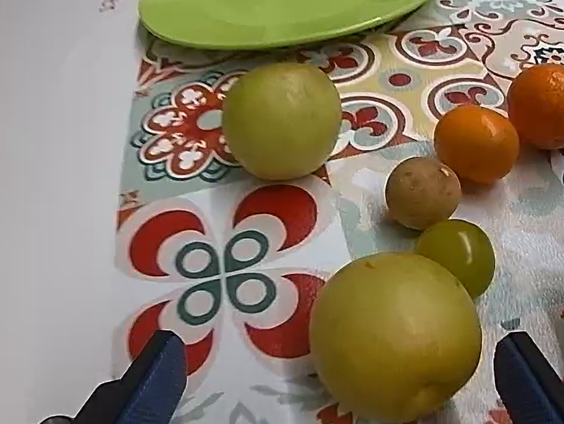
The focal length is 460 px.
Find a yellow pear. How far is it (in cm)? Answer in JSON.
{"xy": [394, 335], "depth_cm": 10.9}
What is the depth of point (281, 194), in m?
0.192
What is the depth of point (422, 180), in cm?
16.0
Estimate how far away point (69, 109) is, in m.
0.245
